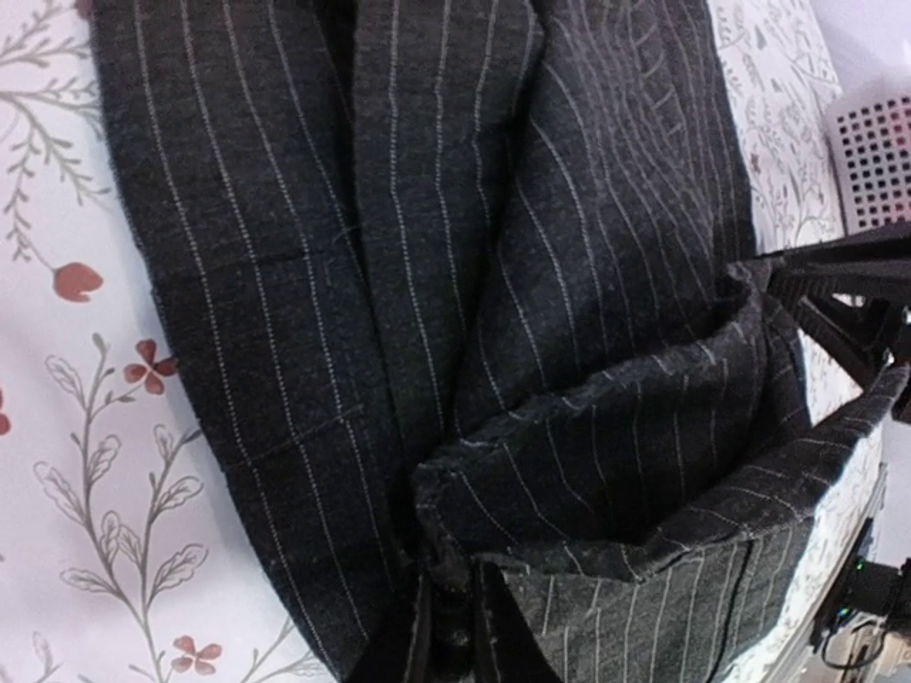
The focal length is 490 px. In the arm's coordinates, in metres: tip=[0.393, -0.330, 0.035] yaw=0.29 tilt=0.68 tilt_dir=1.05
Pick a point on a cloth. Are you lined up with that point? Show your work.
Cloth: pixel (441, 234)
Where the gripper would land if lowered straight down: (414, 550)
Offset right in the image ≈ 0.007 m
Offset up in the image ≈ 0.076 m
Image right, in the arm's axes = (cos(yaw), sin(yaw)) = (cos(0.29), sin(0.29)) = (0.958, 0.286)
Image up, in the arm's axes = (-sin(yaw), cos(yaw)) = (-0.286, 0.958)
Move = offset right × image right + offset up × image up = 0.007 × (0.958, 0.286) + 0.076 × (-0.286, 0.958) = (-0.015, 0.075) m
New position = tip + move = (0.393, -0.330) + (-0.015, 0.075) = (0.378, -0.255) m
Length of the move = √((-0.015)² + 0.075²) = 0.076 m
Lined up (within 0.02 m)? 0.076 ≥ 0.02, so no
